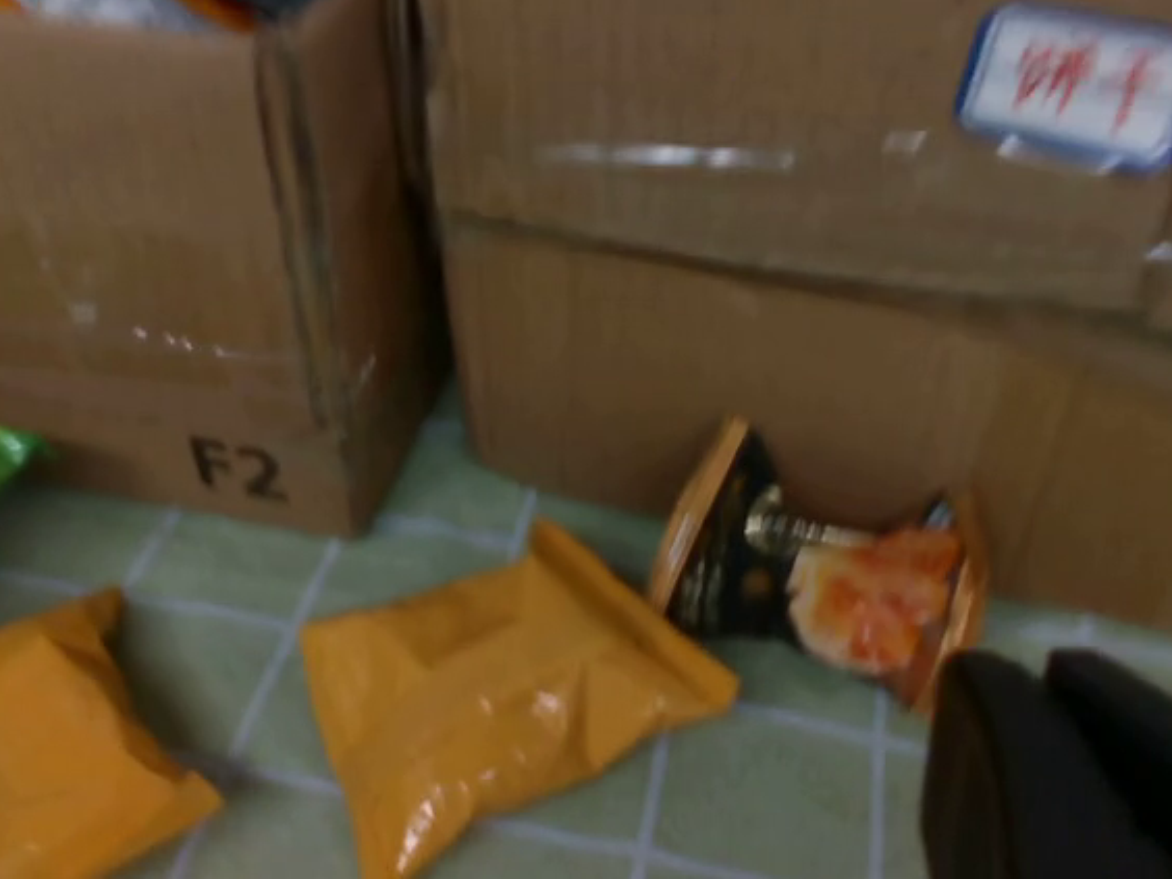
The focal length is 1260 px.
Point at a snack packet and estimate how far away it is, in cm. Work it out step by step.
Location: (474, 697)
Opposite edges: (334, 764), (642, 601)
Apparent size = √((642 − 334)² + (764 − 601)²) = 348 px
Physical size ≈ 8.0 cm
Depth = focal length × physical size / apparent size = 1260 × 8.0 / 348 = 29.0 cm
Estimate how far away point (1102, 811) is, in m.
0.087
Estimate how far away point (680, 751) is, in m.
0.296
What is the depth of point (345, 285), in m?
0.294
